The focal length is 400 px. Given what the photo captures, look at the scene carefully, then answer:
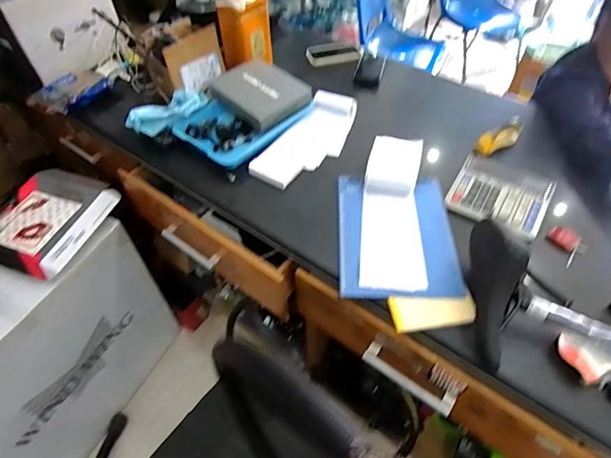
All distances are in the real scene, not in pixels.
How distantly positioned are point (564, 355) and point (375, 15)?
2403 mm

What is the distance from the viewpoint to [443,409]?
740 mm

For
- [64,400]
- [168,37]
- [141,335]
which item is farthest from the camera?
[141,335]

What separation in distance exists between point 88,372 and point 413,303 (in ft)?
3.45

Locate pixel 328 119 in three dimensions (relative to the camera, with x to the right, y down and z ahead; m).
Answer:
(0.061, -0.288, 1.060)

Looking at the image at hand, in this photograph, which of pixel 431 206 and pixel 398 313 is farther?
pixel 431 206

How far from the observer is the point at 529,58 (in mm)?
1996

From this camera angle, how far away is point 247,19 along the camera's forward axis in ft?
3.81

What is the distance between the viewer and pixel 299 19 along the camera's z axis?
2408 millimetres

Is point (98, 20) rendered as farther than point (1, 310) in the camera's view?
Yes

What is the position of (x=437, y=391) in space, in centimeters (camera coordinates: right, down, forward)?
(24.7, 30.5, 75.6)

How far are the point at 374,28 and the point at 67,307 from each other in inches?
91.08

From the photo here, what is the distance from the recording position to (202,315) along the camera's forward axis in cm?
163.4

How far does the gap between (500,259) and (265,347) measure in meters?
0.95

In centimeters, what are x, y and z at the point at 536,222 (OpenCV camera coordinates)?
(46.8, -1.3, 81.8)

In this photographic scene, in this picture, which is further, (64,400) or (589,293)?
(64,400)

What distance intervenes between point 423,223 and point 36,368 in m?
1.04

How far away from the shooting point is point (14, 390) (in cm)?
101.5

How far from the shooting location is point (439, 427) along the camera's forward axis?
128.9 centimetres

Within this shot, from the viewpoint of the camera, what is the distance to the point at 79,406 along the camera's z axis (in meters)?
1.23

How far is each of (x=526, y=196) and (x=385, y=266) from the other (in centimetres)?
35.0

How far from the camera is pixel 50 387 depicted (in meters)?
1.12

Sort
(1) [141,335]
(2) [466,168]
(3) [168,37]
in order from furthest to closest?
(1) [141,335]
(3) [168,37]
(2) [466,168]
